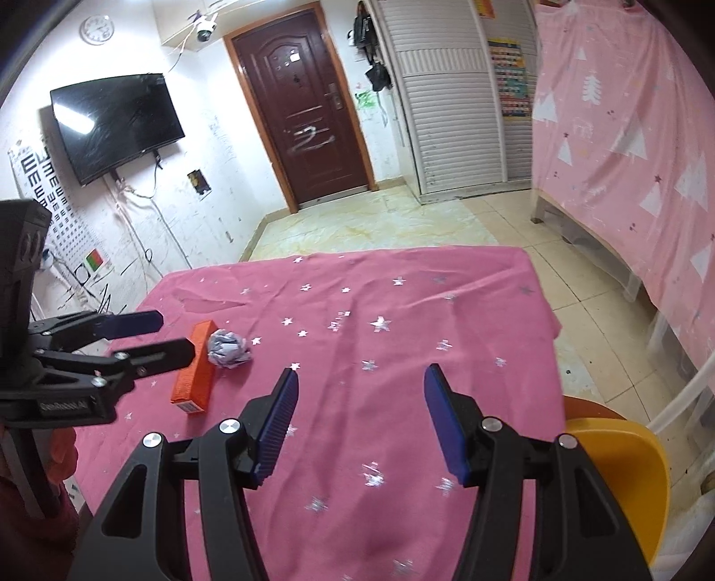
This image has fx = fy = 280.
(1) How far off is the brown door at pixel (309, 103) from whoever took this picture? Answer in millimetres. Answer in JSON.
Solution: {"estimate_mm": 1958}
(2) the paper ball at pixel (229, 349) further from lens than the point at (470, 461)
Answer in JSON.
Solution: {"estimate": true}
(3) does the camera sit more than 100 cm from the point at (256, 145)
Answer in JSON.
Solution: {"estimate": true}
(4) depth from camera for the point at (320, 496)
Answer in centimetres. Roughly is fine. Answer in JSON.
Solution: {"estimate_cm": 13}
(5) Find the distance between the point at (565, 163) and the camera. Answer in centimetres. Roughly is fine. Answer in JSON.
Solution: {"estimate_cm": 101}
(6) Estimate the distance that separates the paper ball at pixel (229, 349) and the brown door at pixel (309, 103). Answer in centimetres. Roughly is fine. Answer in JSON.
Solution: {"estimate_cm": 257}
